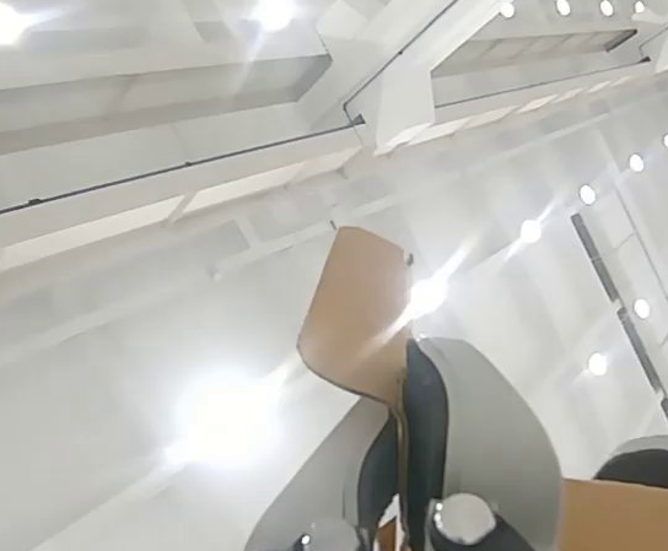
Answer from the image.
From the lens, point 46,3 is about 3.96 m away.
Along the camera's viewing axis, point 116,408 is 3.84 m out.
Measured point to point, point 278,365 and point 116,408 are 1.22 m apart.
Point 274,222 is at a depth of 4.88 m.
Depth comparison of point 34,226 and point 278,365: the farther is point 278,365.
Measured from the camera, point 188,133 is 4.65 m away.
The estimated depth of point 273,254 from the camera is 4.80 m.
